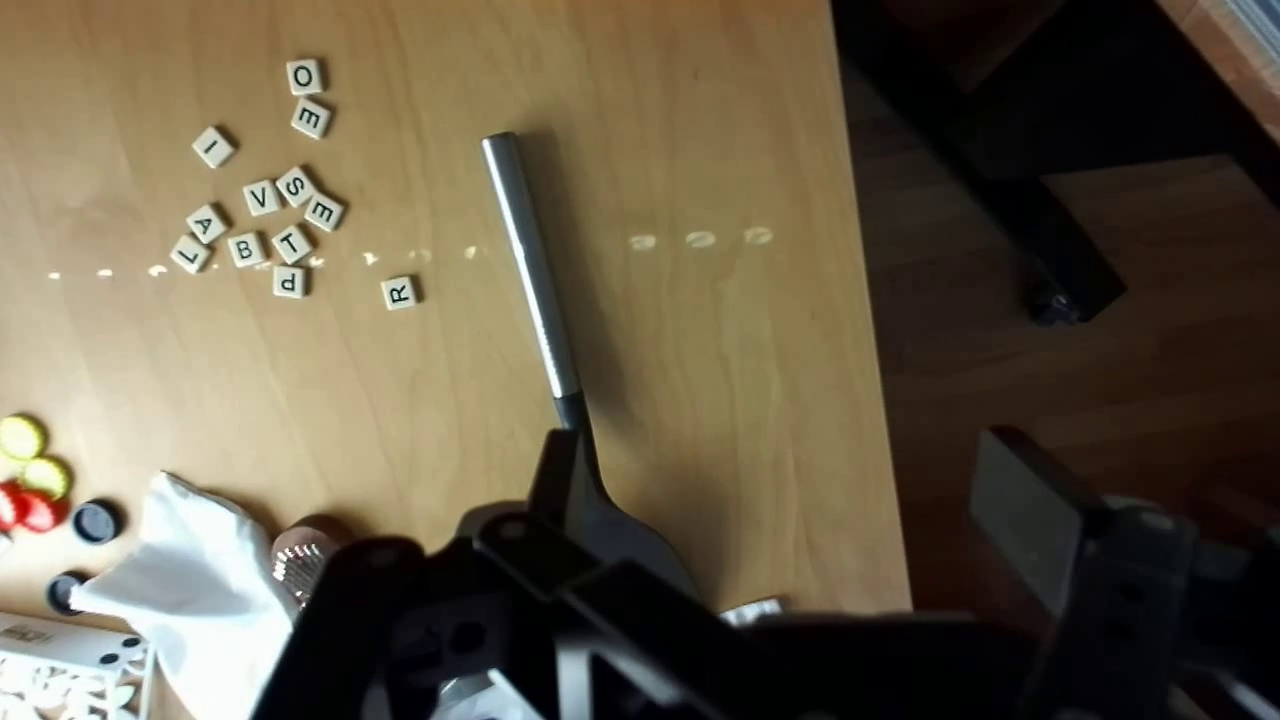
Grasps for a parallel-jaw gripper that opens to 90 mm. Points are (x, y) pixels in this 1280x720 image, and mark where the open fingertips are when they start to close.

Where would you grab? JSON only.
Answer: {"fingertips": [[511, 287], [571, 272]]}

